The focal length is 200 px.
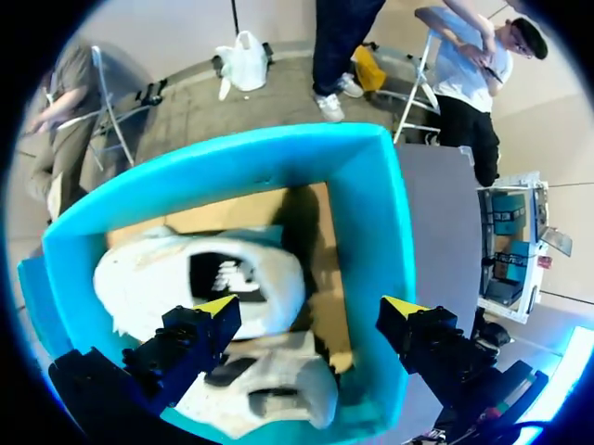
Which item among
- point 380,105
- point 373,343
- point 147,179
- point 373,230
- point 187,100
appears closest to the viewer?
point 147,179

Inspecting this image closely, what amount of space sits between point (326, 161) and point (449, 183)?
267 mm

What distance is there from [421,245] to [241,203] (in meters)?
0.262

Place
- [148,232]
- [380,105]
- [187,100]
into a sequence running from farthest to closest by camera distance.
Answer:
[380,105] > [187,100] > [148,232]

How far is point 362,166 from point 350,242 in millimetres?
81

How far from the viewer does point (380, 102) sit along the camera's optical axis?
1084 millimetres

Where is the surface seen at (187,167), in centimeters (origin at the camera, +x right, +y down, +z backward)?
(-6.9, -3.4, -9.0)

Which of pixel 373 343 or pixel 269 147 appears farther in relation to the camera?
pixel 373 343

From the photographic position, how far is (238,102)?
939 mm

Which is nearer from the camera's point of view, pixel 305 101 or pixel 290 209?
pixel 290 209

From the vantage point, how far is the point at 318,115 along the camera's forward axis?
101.2 centimetres

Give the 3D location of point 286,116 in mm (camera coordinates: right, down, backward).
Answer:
(-137, -639, -983)

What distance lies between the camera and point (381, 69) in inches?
43.19

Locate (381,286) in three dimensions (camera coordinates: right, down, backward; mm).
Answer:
(53, 43, -133)

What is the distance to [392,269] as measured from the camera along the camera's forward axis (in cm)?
11.6

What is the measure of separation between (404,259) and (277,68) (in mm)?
1413

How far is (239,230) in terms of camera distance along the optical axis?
211mm

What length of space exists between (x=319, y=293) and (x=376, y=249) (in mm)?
123

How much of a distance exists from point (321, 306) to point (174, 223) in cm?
21.4

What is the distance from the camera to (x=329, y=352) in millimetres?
236

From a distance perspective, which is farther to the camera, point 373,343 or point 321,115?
point 321,115

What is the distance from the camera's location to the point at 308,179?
0.198m

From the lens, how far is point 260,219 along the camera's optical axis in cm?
22.0
